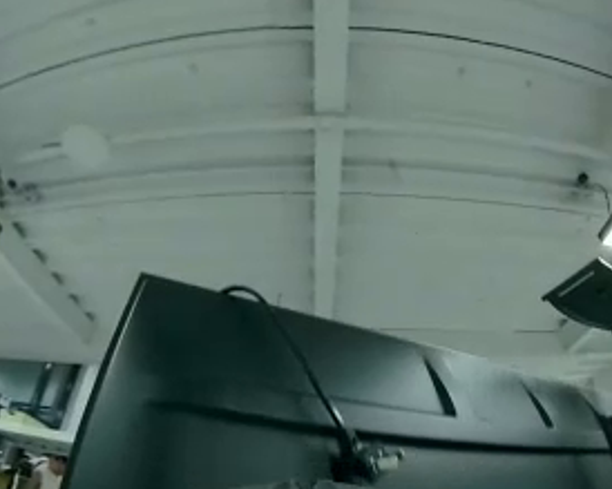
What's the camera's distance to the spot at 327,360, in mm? The camera is separated from the spot at 327,360 by 274 millimeters.
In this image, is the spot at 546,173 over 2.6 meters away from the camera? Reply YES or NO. NO.
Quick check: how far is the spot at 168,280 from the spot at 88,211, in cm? Between the spot at 168,280 and the spot at 88,211, the distance is 179.3 centimeters.
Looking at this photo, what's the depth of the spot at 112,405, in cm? From the lens, the spot at 112,405 is about 18.2 centimeters away.
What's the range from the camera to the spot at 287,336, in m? Seen from the camera, the spot at 287,336 lies at a depth of 0.285 meters.
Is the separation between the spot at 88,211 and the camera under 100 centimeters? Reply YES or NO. NO.
